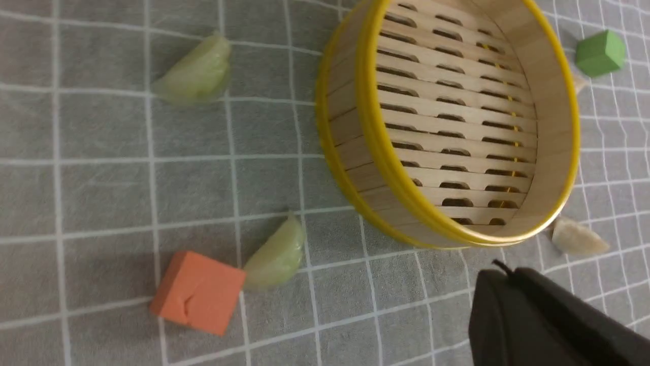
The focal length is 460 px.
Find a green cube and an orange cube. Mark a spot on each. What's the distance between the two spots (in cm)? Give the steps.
Green cube: at (601, 49), depth ≈ 49.8 cm
Orange cube: at (197, 295), depth ≈ 24.3 cm
Offset across the image ≈ 42.0 cm
Depth offset = 49.8 − 24.3 = 25.5 cm
Total distance = √(offset across the image² + depth offset²) = √(42.0² + 25.5²) = 49.1 cm
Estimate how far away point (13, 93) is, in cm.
24.4
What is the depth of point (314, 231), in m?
0.322
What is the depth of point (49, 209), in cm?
24.5
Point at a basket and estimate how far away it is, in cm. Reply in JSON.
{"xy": [448, 117], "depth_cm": 37.6}
